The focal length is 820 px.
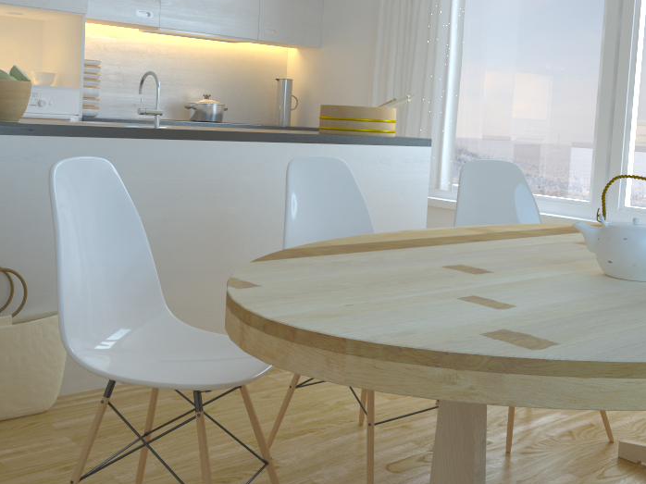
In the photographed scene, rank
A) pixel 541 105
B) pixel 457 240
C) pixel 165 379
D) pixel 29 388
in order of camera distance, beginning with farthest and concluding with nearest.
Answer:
pixel 541 105 → pixel 29 388 → pixel 457 240 → pixel 165 379

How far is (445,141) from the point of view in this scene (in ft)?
16.9

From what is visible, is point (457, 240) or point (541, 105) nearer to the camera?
point (457, 240)

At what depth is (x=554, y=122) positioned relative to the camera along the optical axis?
15.7 feet

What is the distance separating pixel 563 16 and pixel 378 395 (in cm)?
269

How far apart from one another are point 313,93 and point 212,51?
0.83m

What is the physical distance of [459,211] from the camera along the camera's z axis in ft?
9.83

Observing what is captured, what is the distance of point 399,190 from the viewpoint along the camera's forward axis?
3909mm

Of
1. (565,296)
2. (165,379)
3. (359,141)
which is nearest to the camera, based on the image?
(565,296)

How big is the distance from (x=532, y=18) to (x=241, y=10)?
77.0 inches

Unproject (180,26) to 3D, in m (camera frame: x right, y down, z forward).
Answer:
(-0.93, -1.41, 5.23)

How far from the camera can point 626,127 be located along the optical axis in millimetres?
4446

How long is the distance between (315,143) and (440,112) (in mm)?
1912

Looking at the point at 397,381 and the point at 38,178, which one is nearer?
the point at 397,381

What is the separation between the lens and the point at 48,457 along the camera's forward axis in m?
2.39

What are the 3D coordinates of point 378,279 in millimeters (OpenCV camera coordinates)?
(101, 69, 1538)

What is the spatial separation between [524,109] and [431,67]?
66cm

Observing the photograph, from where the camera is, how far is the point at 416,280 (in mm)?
1553

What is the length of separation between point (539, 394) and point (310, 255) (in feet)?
2.43

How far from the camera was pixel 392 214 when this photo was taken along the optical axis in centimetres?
390

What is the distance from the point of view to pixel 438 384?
1.10 m

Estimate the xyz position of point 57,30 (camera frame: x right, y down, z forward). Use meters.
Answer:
(-1.62, -1.29, 4.83)

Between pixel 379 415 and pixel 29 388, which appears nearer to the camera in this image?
pixel 29 388
